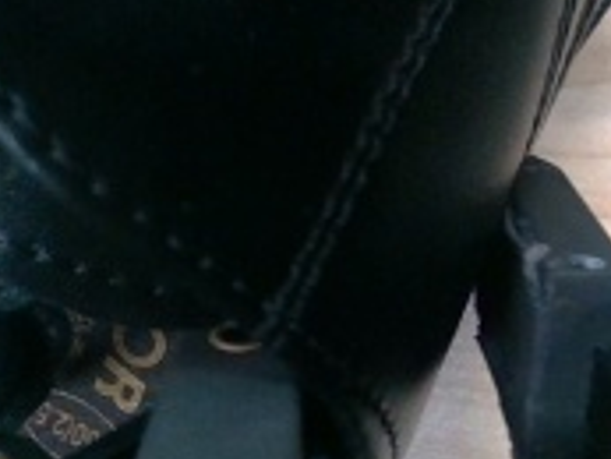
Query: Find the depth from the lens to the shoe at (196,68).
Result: 6.7 centimetres
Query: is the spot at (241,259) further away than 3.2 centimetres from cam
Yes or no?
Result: Yes
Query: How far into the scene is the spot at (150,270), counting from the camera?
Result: 6.9 centimetres
